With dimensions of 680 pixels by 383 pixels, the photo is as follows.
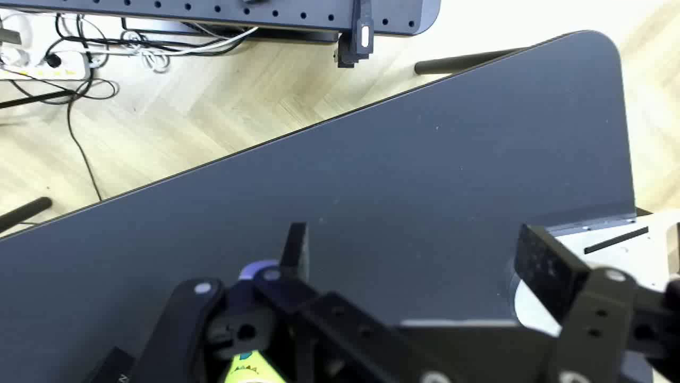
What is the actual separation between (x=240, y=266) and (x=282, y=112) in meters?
0.796

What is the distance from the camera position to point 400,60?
48.26 inches

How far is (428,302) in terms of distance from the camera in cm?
57.7

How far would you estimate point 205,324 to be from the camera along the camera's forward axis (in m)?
0.094

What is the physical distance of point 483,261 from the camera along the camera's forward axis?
1.859ft

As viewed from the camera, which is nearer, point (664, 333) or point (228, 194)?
point (664, 333)

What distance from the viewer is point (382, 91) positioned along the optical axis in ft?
4.095

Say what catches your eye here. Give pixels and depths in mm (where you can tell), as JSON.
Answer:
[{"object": "black table", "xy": [398, 159], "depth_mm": 508}, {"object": "cup", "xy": [253, 368]}]

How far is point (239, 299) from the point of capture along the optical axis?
0.368ft

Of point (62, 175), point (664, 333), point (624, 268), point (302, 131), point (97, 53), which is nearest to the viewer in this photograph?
point (664, 333)

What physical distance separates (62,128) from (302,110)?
73.3 centimetres

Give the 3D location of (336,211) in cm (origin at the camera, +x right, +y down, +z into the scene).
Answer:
(-0.7, 2.4, 52.0)

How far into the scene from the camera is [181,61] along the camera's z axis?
1.170 metres

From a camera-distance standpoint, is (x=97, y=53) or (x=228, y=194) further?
(x=97, y=53)

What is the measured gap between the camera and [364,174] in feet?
1.670

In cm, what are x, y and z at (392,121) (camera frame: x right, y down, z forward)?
(6.4, -9.1, 49.3)

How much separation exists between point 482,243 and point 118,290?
19.86 inches

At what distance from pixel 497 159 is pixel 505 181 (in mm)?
35
